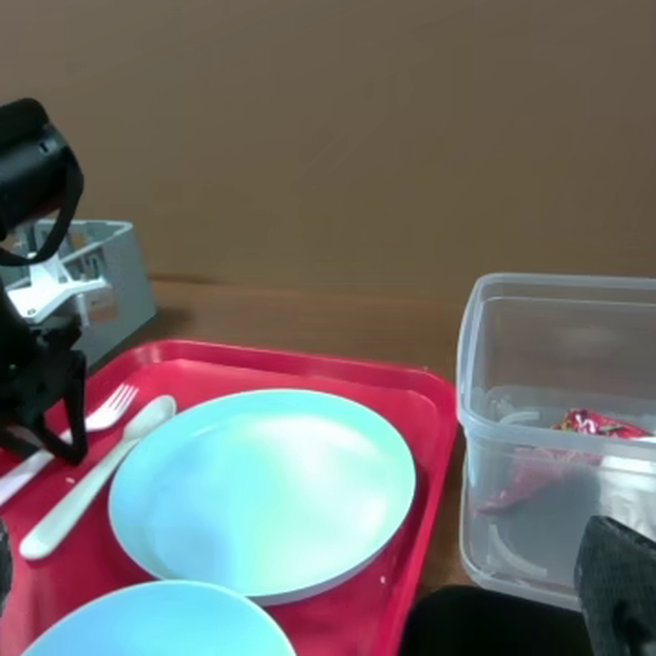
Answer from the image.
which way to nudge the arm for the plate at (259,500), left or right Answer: left
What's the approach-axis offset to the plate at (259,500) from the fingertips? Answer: about 0.214 m
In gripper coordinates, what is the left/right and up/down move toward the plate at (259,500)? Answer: 0.022 m left and 0.177 m down
